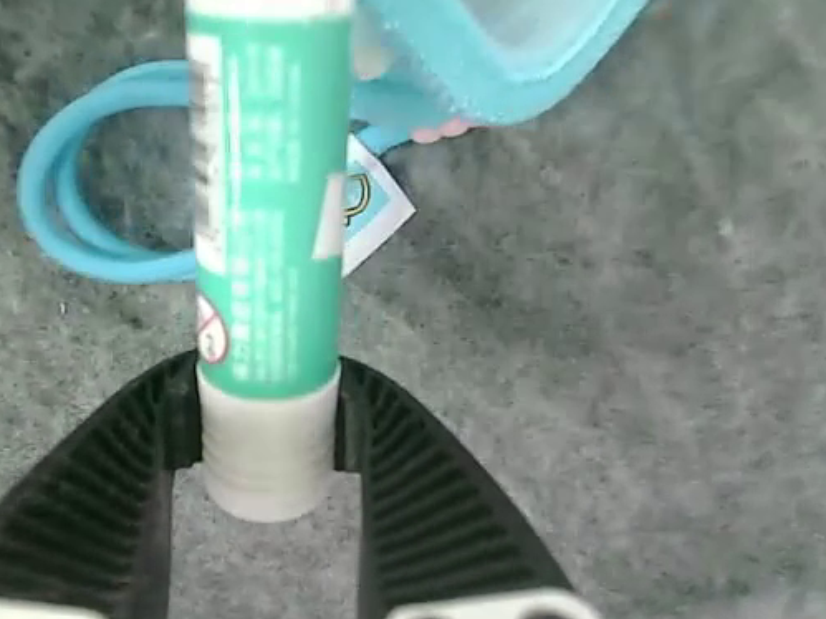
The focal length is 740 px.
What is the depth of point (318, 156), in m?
0.10
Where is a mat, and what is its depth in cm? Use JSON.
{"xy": [633, 409], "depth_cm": 19.4}
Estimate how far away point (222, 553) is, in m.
0.20
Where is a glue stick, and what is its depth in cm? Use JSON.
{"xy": [270, 177], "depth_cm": 9.5}
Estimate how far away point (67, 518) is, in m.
0.09
